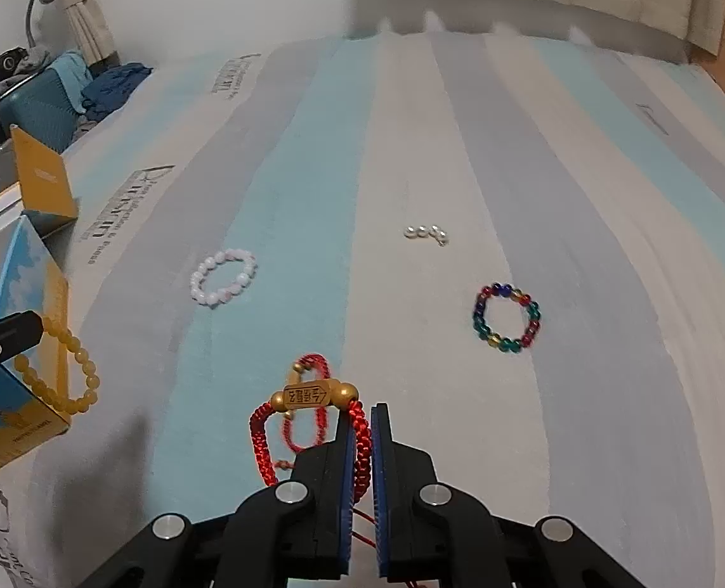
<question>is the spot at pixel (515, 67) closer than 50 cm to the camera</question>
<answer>No</answer>
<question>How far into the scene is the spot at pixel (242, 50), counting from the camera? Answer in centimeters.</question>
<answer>99.9</answer>
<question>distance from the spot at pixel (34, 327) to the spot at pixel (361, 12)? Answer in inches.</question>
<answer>47.3</answer>
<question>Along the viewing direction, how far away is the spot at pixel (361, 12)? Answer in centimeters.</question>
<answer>96.4</answer>
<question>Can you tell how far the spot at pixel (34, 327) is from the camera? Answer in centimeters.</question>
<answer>15.6</answer>
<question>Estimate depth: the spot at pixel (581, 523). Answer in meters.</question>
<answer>0.196</answer>
